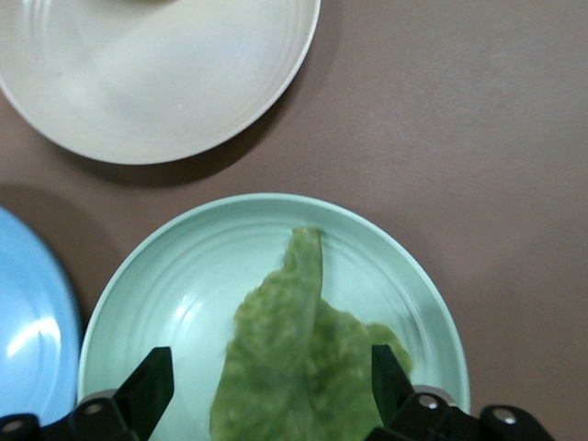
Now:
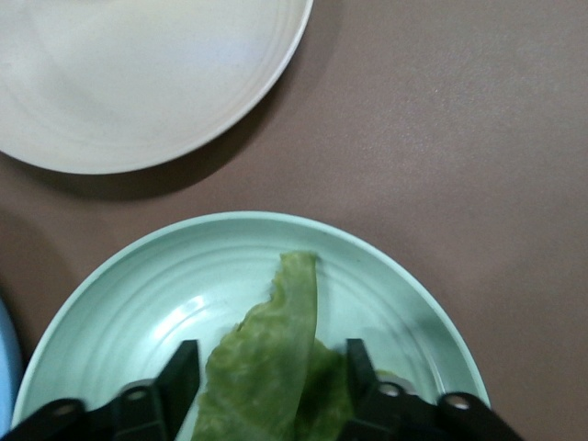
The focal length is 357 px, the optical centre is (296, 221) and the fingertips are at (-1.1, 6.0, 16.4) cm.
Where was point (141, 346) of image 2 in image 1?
[176, 308]
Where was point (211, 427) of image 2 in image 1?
[236, 372]
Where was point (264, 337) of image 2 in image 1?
[279, 295]
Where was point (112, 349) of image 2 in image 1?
[152, 311]
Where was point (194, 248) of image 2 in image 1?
[220, 225]
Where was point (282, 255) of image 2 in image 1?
[293, 230]
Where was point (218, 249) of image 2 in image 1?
[240, 225]
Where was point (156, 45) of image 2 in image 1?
[184, 55]
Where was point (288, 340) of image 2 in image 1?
[299, 297]
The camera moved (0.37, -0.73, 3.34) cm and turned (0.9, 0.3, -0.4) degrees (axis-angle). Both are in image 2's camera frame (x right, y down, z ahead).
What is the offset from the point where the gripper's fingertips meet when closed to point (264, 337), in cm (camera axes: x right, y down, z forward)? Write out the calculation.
Same point in image 1: (279, 295)
Lens distortion: small
With the camera's turn undone = (279, 295) rotated by (-0.9, -0.3, 0.4) degrees = (277, 301)
Disparity in y = 301 - 337 = -36 px
Pixels from centre = 301 - 221 = 80 px
Depth = (focal length * move down - pixels from centre * move ahead) / disparity = (357 * (-0.73) - 80 * 3.34) / (-36) = (-260.61 - 267.2) / (-36) = -527.81 / (-36) = 14.7 cm
Right of the camera = (x - centre x) * depth / focal length = (264 - 296) * 14.7 / 357 = -1.3 cm
Down from the camera = (y - centre y) * depth / focal length = (337 - 221) * 14.7 / 357 = 4.8 cm
Offset = (right, down, depth) - fingertips = (-1.3, 4.8, 14.7) - (-1.1, 6.0, 16.4) = (-0.2, -1.2, -1.7) cm
Between the fingers? maybe
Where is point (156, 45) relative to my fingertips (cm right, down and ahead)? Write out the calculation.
Same point in image 1: (184, 55)
Lens distortion: small
With the camera's turn undone = (184, 55) rotated by (-0.9, -0.3, 0.4) degrees = (184, 61)
Disparity in x = 184 - 156 = 28 px
Pixels from centre = 184 - 296 = -112 px
Depth = (focal length * move right - pixels from centre * move ahead) / disparity = (357 * 0.37 - (-112) * 3.34) / 28 = (132.09 - (-374.08)) / 28 = 506.17 / 28 = 18.1 cm
Right of the camera ≈ -7.2 cm
Down from the camera ≈ -9.1 cm
Offset = (right, down, depth) - fingertips = (-7.2, -9.1, 18.1) - (-1.1, 6.0, 16.4) = (-6.1, -15.1, 1.7) cm
Between the fingers? no
